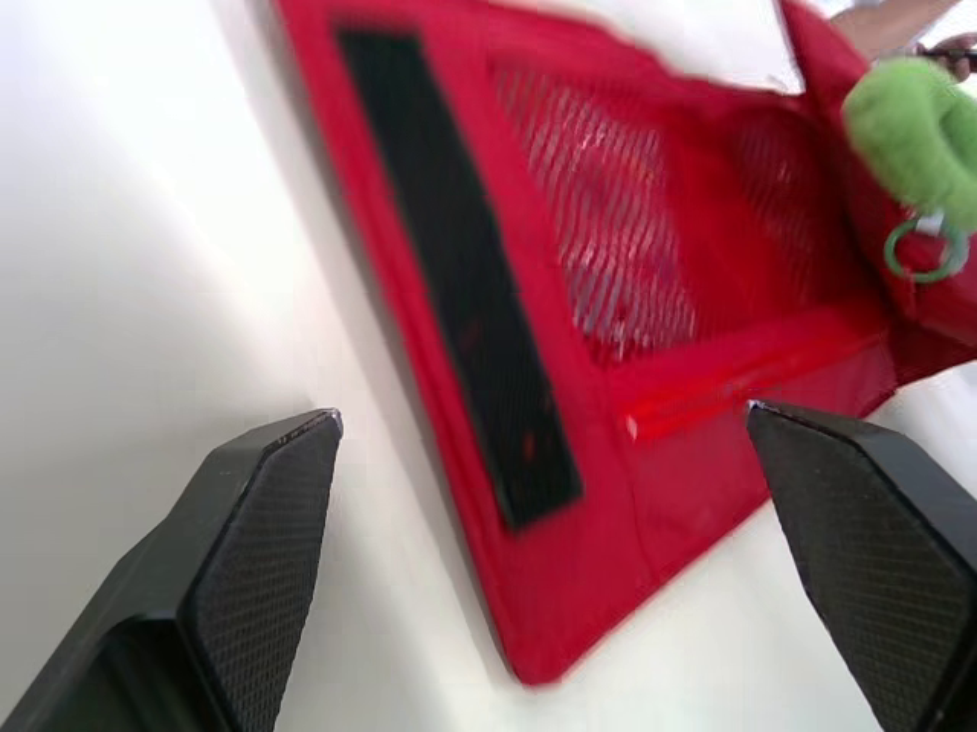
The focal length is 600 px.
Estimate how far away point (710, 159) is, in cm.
21.0
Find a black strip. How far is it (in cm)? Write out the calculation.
Location: (458, 304)
Edge pixels: (382, 31), (548, 514)
Size in the image = sqrt((548 - 382)**2 + (514 - 31)**2) = 511 px
Physical size ~ 10.7 cm
Distance from the camera = focal length * physical size / size in the image = 600 * 10.7 / 511 = 12.6 cm
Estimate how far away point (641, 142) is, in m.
0.185
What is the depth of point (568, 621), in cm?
11.5
